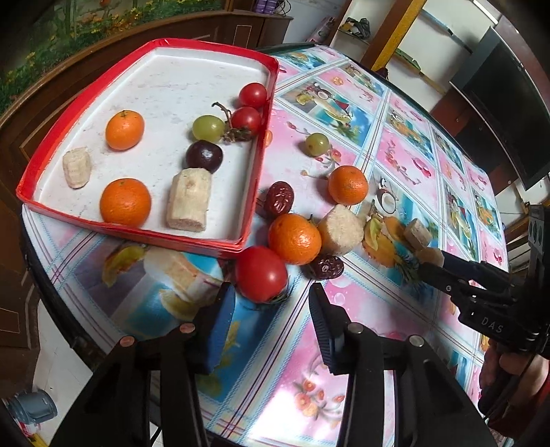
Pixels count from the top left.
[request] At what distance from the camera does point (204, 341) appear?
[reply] About 68 millimeters
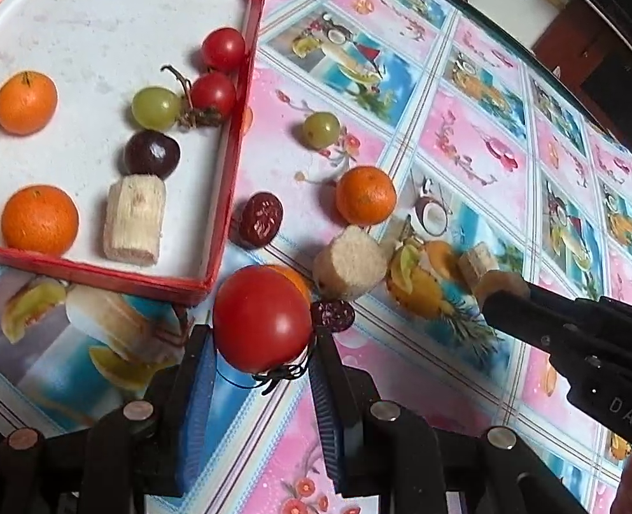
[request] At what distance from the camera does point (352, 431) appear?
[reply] About 75 millimeters
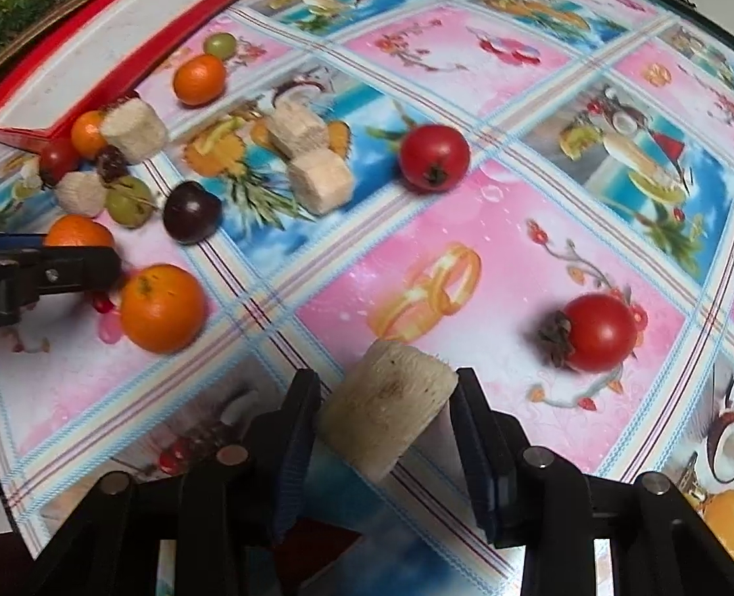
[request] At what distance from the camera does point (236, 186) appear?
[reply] About 186 millimeters
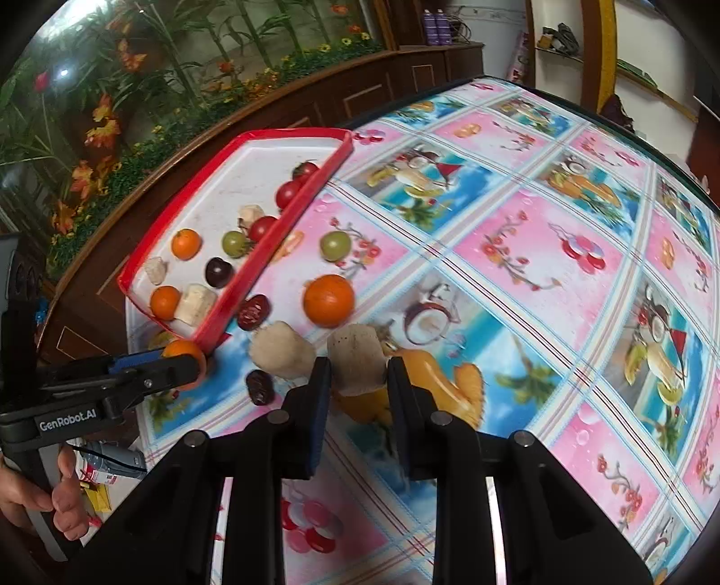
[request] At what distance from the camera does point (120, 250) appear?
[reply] About 697 millimeters
